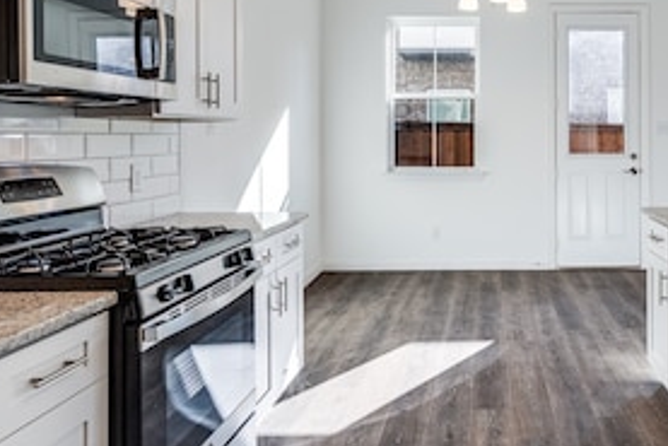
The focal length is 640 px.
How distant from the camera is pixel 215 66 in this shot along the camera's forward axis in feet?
9.53

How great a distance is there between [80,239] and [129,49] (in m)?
0.64

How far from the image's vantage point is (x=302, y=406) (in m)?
3.17

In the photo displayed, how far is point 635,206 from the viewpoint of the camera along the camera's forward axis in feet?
17.4

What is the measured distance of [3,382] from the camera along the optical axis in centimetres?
147

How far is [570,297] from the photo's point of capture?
15.2ft

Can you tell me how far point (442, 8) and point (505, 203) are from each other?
1.82 meters

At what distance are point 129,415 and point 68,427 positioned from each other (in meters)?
0.15

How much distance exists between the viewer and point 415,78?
5630mm

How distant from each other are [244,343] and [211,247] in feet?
1.41

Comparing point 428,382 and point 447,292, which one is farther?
point 447,292

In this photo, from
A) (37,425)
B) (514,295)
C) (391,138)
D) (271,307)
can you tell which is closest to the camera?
(37,425)

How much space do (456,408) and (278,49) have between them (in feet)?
9.19

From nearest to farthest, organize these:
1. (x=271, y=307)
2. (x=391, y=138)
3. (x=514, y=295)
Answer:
(x=271, y=307) → (x=514, y=295) → (x=391, y=138)

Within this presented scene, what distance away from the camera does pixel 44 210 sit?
7.50 feet

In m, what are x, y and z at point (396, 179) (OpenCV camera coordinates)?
(0.59, -0.40, 5.75)

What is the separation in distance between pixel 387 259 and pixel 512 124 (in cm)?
163

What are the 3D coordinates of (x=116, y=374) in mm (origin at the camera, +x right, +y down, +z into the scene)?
(-483, 347, 1804)

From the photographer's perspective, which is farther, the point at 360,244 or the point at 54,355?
the point at 360,244

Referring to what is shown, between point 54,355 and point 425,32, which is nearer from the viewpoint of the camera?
point 54,355

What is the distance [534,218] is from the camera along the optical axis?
549cm

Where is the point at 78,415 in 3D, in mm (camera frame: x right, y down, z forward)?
(-531, 411, 1712)

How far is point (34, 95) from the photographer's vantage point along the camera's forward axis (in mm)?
2131
